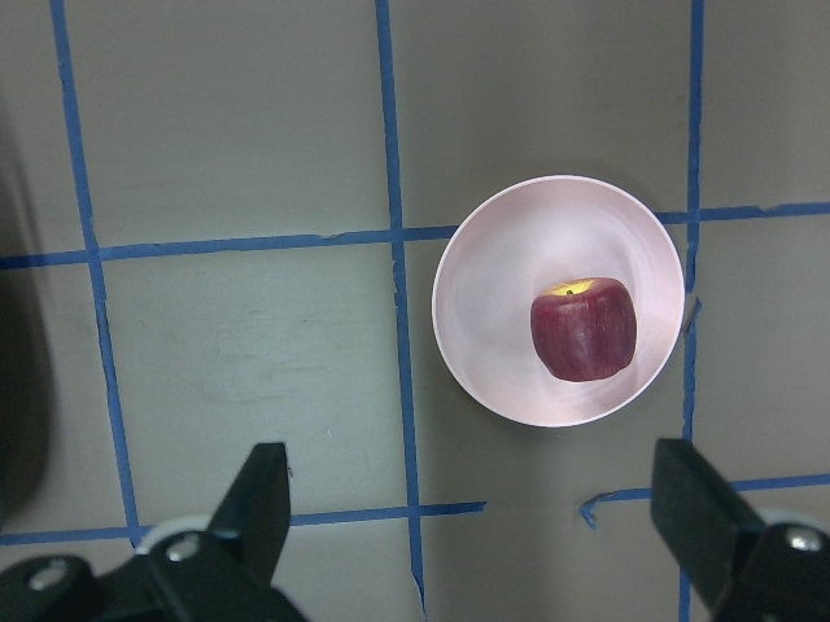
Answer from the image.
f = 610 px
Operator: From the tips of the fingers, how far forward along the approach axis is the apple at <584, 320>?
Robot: ~26.3 cm
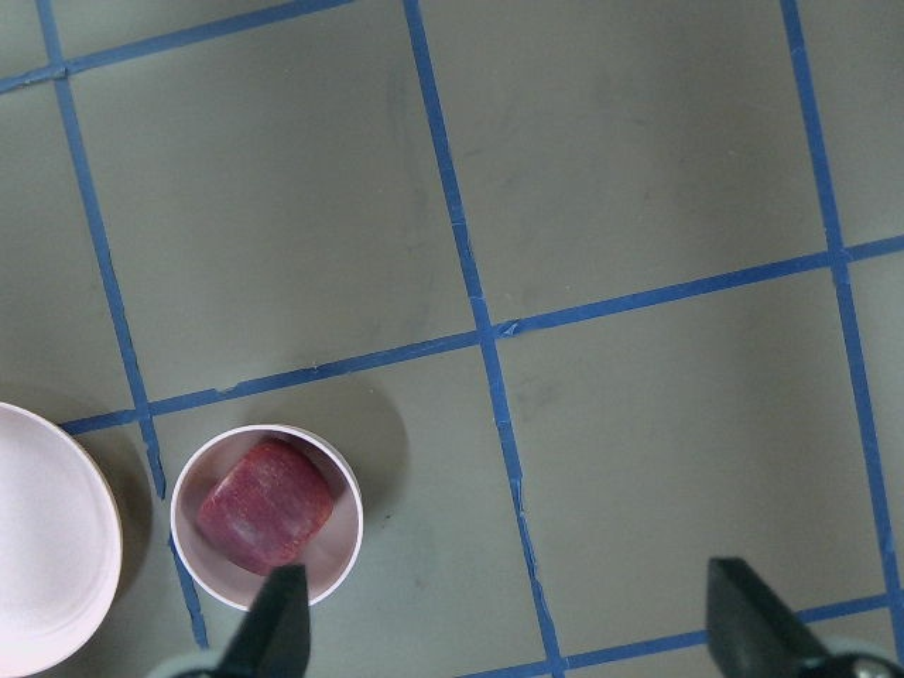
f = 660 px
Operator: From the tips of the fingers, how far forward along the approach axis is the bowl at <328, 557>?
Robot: ~25.5 cm
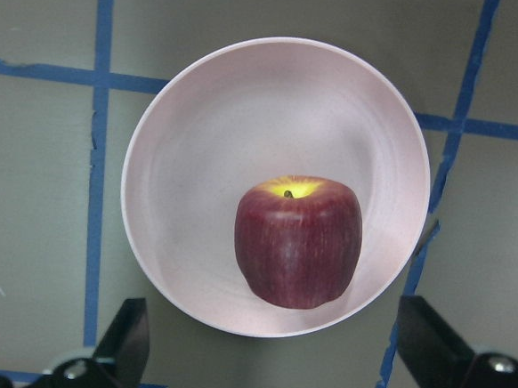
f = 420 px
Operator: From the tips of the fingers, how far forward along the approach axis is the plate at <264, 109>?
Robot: ~13.0 cm
